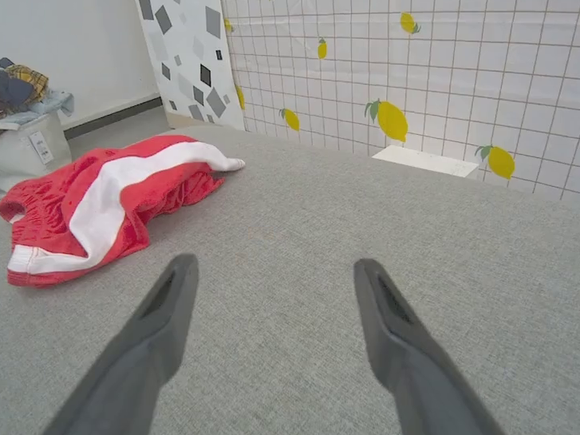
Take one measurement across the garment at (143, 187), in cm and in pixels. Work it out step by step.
Physical size ≈ 18.9 cm
Endpoints: (12, 245), (221, 154)
Apparent size = √((221 − 12)² + (245 − 154)²) = 228 px
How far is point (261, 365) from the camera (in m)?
0.22
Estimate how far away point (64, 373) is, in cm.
24.5
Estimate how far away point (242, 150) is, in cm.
49.5
